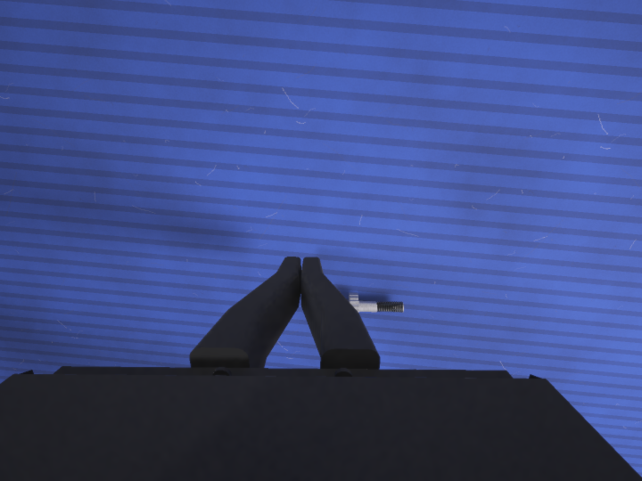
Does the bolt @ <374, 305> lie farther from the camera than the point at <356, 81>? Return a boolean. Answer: true
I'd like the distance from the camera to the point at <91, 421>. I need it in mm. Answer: The point at <91, 421> sits about 60 millimeters away.
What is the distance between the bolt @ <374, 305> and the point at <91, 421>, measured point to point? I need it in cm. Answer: That's roughly 16.1 centimeters.
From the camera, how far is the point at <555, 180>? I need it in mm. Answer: 171 millimeters, roughly.
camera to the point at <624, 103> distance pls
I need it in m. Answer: Maybe 0.155 meters.
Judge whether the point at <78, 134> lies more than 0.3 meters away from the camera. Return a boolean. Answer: false
